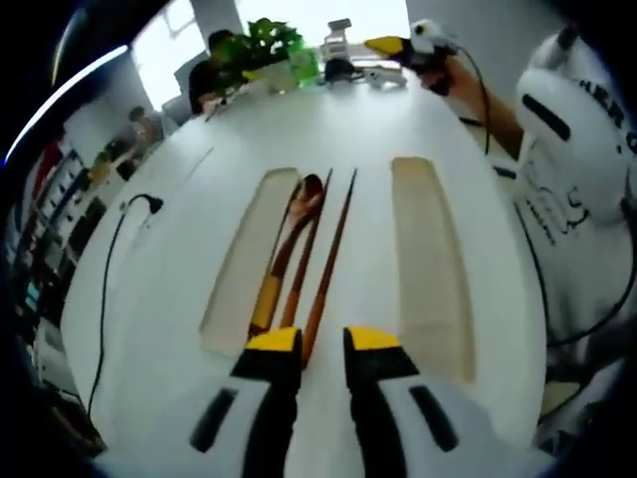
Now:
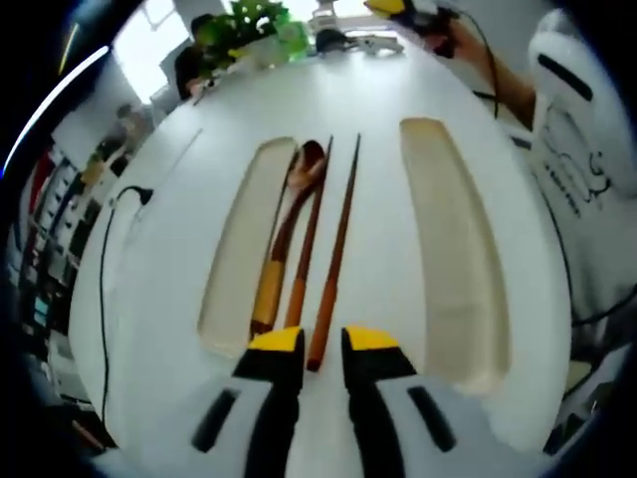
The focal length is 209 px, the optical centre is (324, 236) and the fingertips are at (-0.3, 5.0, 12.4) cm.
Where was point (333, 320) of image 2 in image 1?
[320, 328]
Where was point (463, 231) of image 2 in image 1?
[439, 261]
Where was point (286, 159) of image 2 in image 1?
[289, 189]
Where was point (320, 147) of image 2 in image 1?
[320, 181]
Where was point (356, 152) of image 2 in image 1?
[351, 186]
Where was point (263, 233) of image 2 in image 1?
[265, 252]
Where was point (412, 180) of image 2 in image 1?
[398, 216]
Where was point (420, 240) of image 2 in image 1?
[399, 267]
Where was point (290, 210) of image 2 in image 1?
[289, 235]
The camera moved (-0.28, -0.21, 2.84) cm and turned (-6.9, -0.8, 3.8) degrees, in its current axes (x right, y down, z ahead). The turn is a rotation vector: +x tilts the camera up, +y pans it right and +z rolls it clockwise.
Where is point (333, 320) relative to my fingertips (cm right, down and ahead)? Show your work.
In image 1: (320, 328)
Lens distortion: too large to triangulate
Estimated depth ≈ 12.9 cm
Right of the camera ≈ 0.6 cm
Down from the camera ≈ 5.5 cm
From the fingertips = (right, down, depth) − fingertips = (0.6, 5.5, 12.9) − (-0.3, 5.0, 12.4) = (0.9, 0.5, 0.5) cm
Would closing now pinch that exact spot? yes
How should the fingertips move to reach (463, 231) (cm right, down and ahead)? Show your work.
In image 1: (439, 261)
Lens distortion: too large to triangulate
Estimated depth ≈ 13.5 cm
Right of the camera ≈ 10.7 cm
Down from the camera ≈ -0.4 cm
From the fingertips = (right, down, depth) − fingertips = (10.7, -0.4, 13.5) − (-0.3, 5.0, 12.4) = (11.0, -5.4, 1.1) cm
Would closing now pinch that exact spot? no
